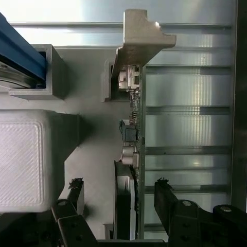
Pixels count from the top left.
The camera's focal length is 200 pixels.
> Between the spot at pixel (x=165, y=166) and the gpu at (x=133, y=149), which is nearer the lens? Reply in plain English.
In the comparison between the gpu at (x=133, y=149) and the spot at pixel (x=165, y=166), the closer to the camera is the gpu at (x=133, y=149).
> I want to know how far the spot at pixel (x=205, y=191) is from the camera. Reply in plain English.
In camera coordinates, the spot at pixel (x=205, y=191) has a depth of 20.8 centimetres.
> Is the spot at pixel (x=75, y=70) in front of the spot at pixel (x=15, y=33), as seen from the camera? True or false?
false
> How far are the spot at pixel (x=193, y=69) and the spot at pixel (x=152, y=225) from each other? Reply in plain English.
Measured point to point, the spot at pixel (x=193, y=69) and the spot at pixel (x=152, y=225) are 16.1 centimetres apart.
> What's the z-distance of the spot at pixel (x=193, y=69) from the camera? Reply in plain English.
The spot at pixel (x=193, y=69) appears at a camera distance of 20.1 centimetres.
